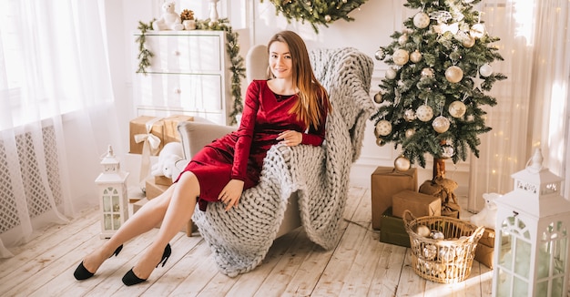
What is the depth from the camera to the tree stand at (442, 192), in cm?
326.2
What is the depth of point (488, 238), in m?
2.803
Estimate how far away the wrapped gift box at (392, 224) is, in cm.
310.9
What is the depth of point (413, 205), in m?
3.043
